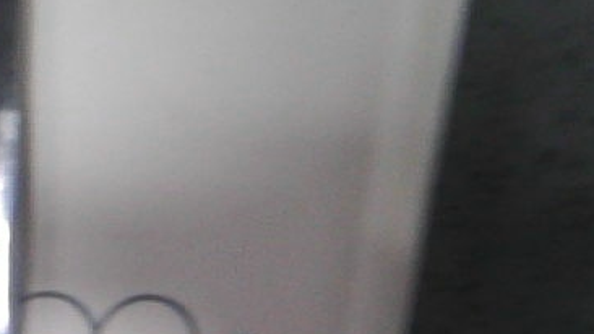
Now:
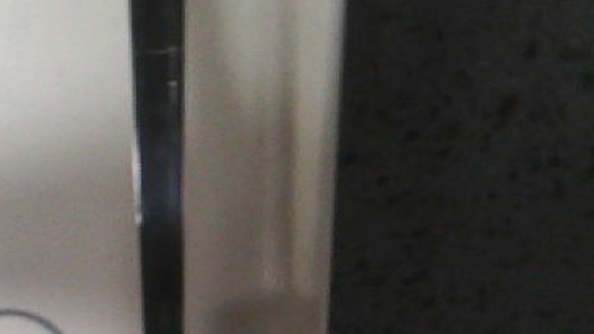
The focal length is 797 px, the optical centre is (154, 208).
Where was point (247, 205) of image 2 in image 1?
[354, 219]
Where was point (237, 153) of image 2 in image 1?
[349, 178]
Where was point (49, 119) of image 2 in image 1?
[208, 144]
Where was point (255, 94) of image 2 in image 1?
[367, 134]
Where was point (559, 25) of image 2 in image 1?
[588, 97]
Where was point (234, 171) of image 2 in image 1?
[346, 192]
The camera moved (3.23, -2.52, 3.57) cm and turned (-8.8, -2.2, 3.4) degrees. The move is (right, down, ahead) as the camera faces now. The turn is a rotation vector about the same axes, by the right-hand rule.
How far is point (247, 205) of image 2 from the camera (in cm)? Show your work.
In image 1: (354, 219)
Lens distortion: small
Corrected for the turn = (354, 219) rotated by (8.8, 2.2, -3.4) degrees = (386, 82)
Parallax in x = 386 − 247 = 139 px
Pixels from centre = 386 − 154 = 232 px
Depth = (focal length × move right − pixels from centre × move ahead) / parallax = (797 × 3.23 − 232 × 3.57) / 139 = (2574.31 − 828.24) / 139 = 1746.07 / 139 = 12.6 cm
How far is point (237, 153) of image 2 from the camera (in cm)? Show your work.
In image 1: (349, 178)
Lens distortion: small
Corrected for the turn = (349, 178) rotated by (8.8, 2.2, -3.4) degrees = (380, 40)
Parallax in x = 380 − 237 = 143 px
Pixels from centre = 380 − 154 = 226 px
Depth = (focal length × move right − pixels from centre × move ahead) / parallax = (797 × 3.23 − 226 × 3.57) / 143 = (2574.31 − 806.82) / 143 = 1767.49 / 143 = 12.4 cm
